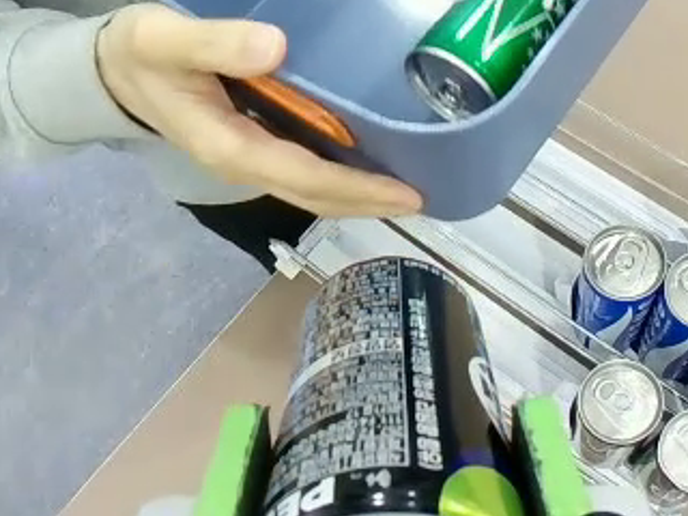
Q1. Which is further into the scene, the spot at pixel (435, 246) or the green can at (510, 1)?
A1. The farther one is the spot at pixel (435, 246).

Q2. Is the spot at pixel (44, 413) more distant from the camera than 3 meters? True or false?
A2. false

